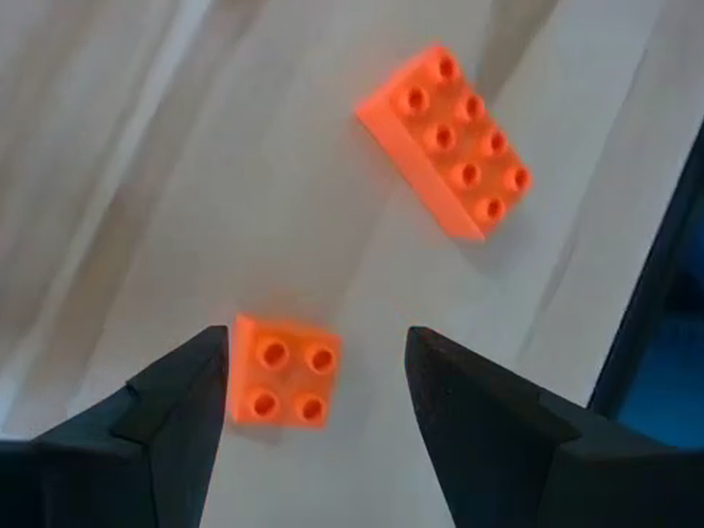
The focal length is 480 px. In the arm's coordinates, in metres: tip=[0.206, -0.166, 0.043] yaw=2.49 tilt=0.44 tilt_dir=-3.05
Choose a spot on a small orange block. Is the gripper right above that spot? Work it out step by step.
Small orange block: pixel (286, 352)
Spot straight below the gripper: (262, 317)
Gap right in the image ≈ 0.006 m
Gap up in the image ≈ -0.012 m
Image right, in the arm's axes = (cos(yaw), sin(yaw)) = (cos(2.49), sin(2.49)) = (-0.795, 0.606)
Image up, in the arm's axes = (-sin(yaw), cos(yaw)) = (-0.606, -0.795)
Move = gap right * image right + gap up * image up = 0.006 * (-0.795, 0.606) + (-0.012) * (-0.606, -0.795) = (0.003, 0.013) m
Target = tip + move = (0.206, -0.166) + (0.003, 0.013) = (0.209, -0.153) m
Length of the move = sqrt(0.003^2 + 0.013^2) = 0.013 m
Lined up (within 0.02 m)? 0.013 < 0.02, so yes
